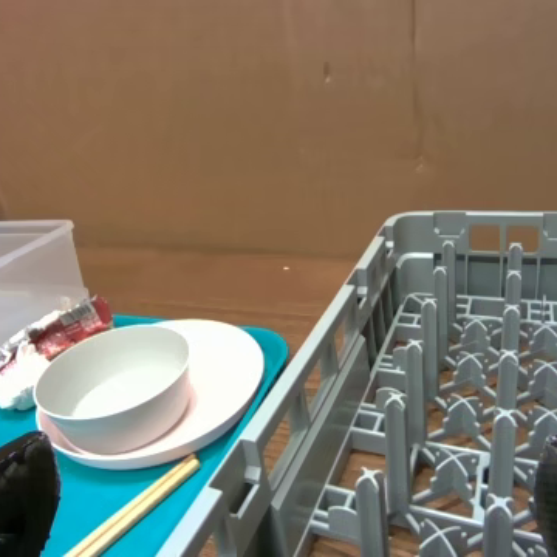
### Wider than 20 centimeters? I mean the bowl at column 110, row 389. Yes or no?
no

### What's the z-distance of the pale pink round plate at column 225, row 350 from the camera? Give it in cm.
approx. 45.5 centimeters

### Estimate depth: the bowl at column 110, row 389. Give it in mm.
approx. 432 millimeters

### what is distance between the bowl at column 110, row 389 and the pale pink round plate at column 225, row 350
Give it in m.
approx. 0.103 meters

